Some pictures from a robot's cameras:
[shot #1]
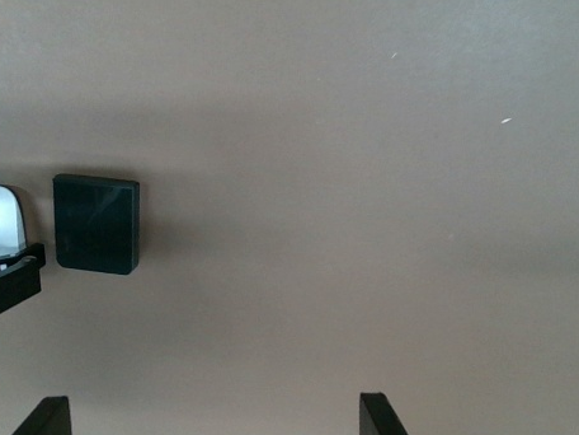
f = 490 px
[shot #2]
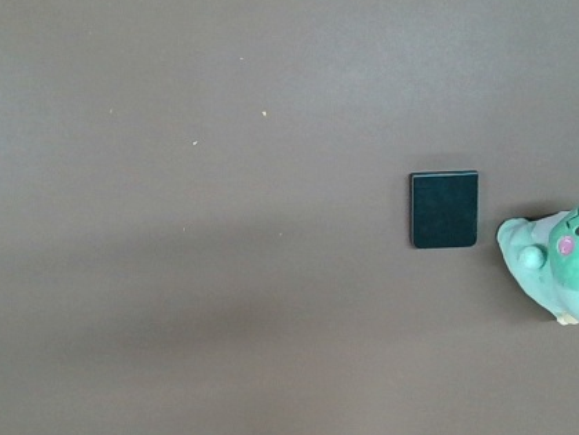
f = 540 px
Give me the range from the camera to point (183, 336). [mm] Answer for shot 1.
Around 452 mm
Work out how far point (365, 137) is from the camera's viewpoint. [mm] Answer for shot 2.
Around 588 mm
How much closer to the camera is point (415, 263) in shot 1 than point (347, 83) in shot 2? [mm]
160 mm
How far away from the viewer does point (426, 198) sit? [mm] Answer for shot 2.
Around 586 mm
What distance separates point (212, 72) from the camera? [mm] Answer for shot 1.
Around 383 mm
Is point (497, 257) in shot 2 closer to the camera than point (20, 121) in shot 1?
No
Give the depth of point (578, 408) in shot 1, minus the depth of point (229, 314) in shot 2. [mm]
-171 mm
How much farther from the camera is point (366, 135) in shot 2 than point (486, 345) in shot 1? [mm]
148 mm
